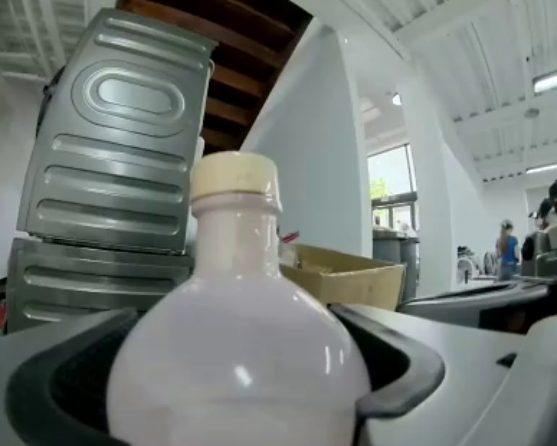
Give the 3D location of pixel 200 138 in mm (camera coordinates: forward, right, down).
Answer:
(754, -292, -323)

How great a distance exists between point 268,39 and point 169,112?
1240 millimetres

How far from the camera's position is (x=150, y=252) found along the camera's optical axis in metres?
0.52

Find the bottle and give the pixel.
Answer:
(238, 400)

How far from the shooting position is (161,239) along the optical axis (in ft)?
1.77

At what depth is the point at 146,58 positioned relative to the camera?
1.626 feet

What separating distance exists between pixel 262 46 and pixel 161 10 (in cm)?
74.9

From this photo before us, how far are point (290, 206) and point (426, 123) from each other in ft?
4.19

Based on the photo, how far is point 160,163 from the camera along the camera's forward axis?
54.0cm

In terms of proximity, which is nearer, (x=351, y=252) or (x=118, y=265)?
(x=118, y=265)

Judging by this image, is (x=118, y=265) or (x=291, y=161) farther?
(x=291, y=161)

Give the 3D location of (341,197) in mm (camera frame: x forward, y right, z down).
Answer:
(1137, 333, -128)

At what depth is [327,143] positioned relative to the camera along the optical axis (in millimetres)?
1232

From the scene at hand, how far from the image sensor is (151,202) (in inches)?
20.64

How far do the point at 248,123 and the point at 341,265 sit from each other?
53.01 inches

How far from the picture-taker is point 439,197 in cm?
142.8

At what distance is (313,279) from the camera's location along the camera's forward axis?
528 millimetres

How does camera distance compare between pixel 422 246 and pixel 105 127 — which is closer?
pixel 105 127
